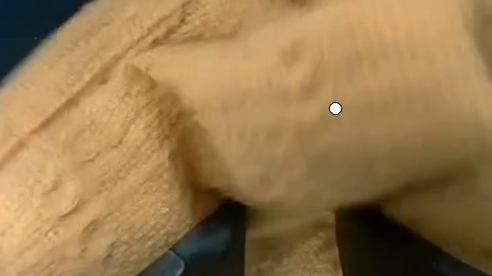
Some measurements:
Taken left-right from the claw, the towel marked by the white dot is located 0.005 m right.
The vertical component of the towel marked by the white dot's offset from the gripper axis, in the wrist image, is 0.034 m up.
